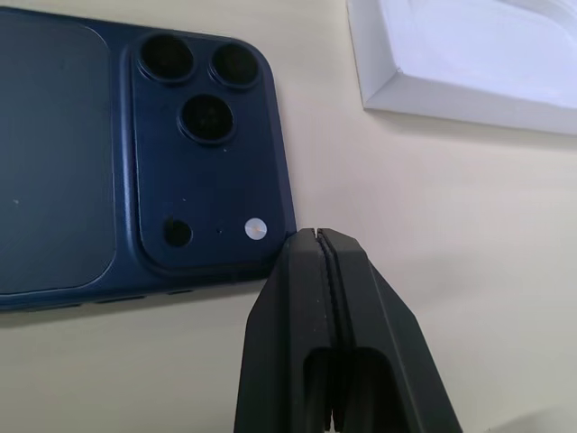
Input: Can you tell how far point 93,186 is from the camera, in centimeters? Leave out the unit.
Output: 8.7
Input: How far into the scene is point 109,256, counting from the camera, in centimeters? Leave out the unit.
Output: 8.4
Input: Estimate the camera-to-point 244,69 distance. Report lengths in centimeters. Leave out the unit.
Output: 10.9
